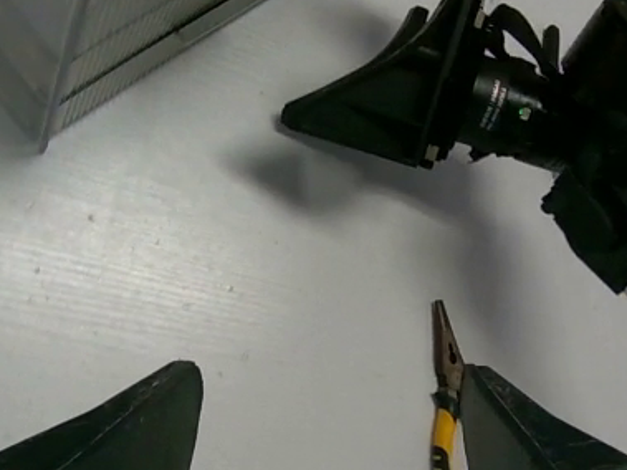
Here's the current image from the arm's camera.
**What's the range from the camera to point (409, 455)?**
about 461 mm

**What's the depth to point (129, 308)?**
about 396 mm

**need distance point (409, 455) to point (57, 91)**
about 329 mm

**Estimate how far from the lens point (521, 366) is.**
about 526 mm

